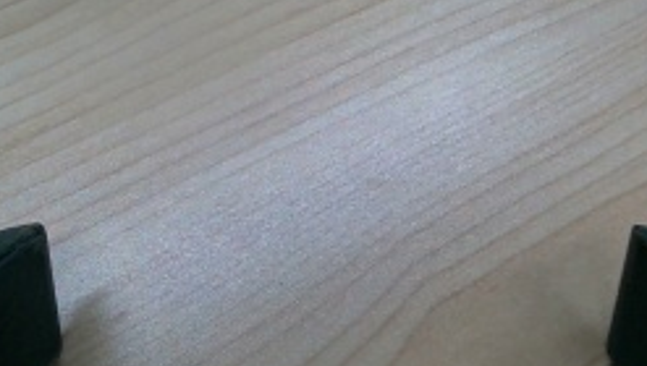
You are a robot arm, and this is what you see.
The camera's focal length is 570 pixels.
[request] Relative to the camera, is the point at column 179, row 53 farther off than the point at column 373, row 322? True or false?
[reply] true
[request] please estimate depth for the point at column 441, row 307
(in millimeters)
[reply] 101mm
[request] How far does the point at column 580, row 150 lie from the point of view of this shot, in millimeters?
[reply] 120mm
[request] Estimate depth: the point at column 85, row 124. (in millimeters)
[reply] 113mm
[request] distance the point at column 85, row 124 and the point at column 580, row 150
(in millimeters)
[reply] 101mm
